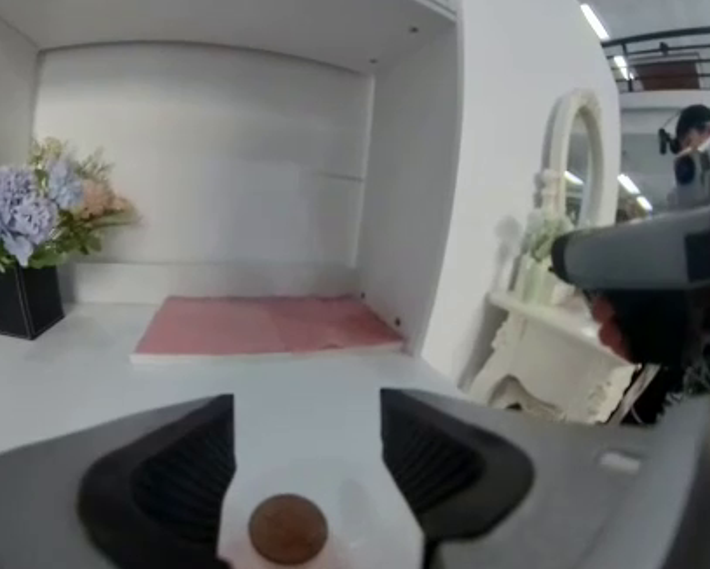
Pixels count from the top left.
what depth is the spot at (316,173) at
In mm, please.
~493 millimetres
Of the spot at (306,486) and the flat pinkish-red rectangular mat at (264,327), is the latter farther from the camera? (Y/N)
Y
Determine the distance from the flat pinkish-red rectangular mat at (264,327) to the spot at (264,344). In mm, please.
~52 millimetres
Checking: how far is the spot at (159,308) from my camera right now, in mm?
~363 millimetres
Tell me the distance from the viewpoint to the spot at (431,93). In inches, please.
~13.8 inches
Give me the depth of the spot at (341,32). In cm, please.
~31.9 centimetres
